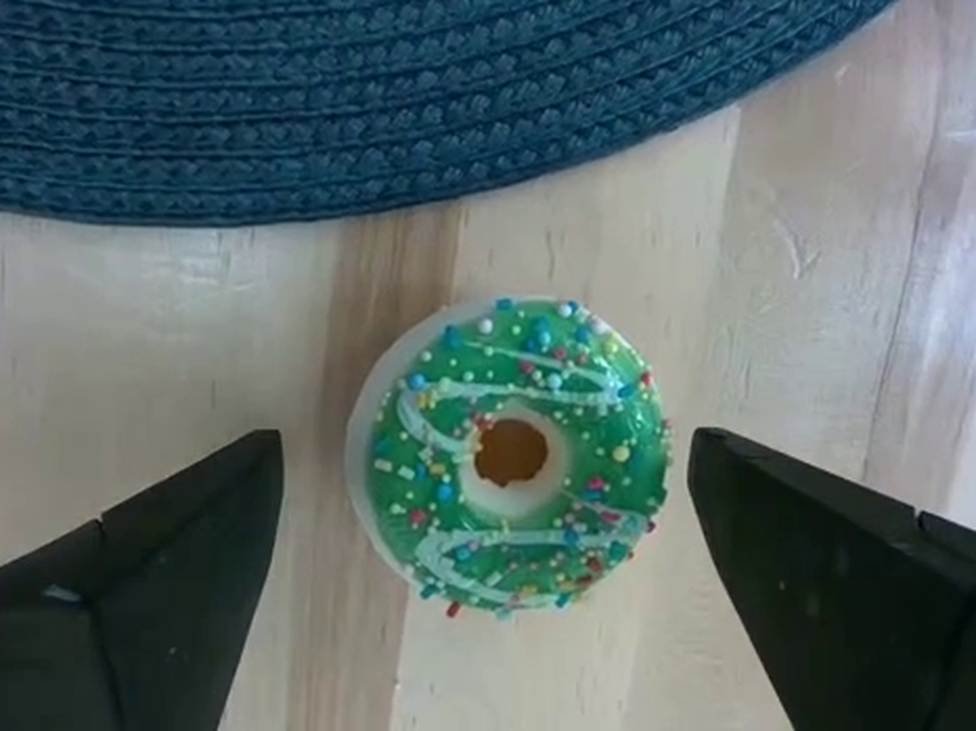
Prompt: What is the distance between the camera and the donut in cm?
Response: 10.6cm

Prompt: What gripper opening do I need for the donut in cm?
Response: 4.7cm

